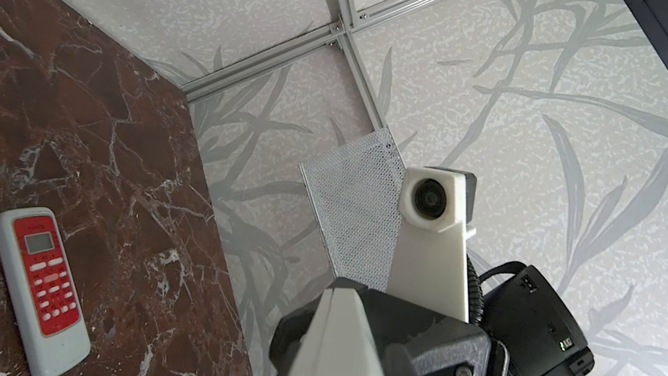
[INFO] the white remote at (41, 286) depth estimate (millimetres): 339
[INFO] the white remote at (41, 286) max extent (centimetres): 13.3
